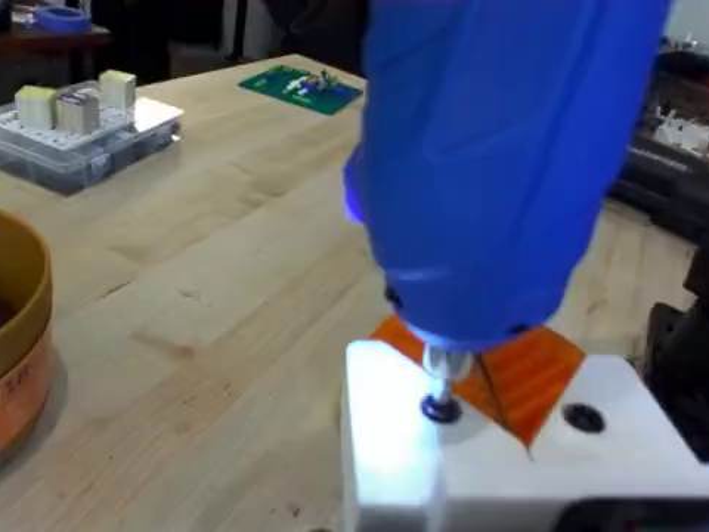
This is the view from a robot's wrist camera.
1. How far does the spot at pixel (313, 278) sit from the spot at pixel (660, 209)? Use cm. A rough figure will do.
51 centimetres.
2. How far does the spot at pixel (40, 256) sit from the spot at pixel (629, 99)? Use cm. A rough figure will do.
28 centimetres.
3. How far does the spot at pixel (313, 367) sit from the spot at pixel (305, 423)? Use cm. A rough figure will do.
5 centimetres.
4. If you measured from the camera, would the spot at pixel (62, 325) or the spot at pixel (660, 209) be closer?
The spot at pixel (62, 325).
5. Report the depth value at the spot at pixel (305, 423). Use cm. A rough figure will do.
34 centimetres.
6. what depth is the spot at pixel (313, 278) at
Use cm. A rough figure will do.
46 centimetres.
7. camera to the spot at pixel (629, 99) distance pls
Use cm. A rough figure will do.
9 centimetres.
